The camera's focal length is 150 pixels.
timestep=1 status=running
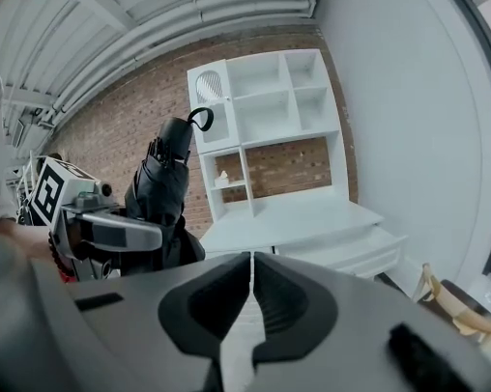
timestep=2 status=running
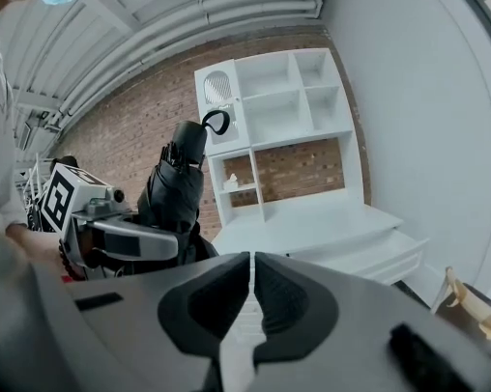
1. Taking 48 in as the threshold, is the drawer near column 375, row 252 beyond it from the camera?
No.
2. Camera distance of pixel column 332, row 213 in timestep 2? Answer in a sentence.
Pixel column 332, row 213 in timestep 2 sits about 33.2 in away.
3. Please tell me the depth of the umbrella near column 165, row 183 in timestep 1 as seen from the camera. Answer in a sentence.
I'd estimate 6.1 in.
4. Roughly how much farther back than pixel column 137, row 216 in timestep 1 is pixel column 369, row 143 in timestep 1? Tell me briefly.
29.7 in.
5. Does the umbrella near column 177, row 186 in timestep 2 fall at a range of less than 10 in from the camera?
Yes.
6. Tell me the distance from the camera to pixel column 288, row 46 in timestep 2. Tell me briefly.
Looks like 38.2 in.
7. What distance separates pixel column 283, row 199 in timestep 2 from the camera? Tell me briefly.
Estimated at 48.8 in.
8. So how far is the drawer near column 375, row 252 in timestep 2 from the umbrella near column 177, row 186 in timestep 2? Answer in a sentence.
I'd say 33.5 in.
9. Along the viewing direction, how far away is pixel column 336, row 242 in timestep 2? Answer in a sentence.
Pixel column 336, row 242 in timestep 2 sits about 22.7 in away.
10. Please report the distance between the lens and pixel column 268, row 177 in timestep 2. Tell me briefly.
Maybe 48.2 in.
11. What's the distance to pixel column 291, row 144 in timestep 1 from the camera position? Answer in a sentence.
It's about 46.7 in away.
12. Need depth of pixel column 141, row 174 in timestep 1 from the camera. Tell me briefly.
About 5.9 in from the camera.
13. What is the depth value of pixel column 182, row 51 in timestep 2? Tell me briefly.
About 43.0 in.
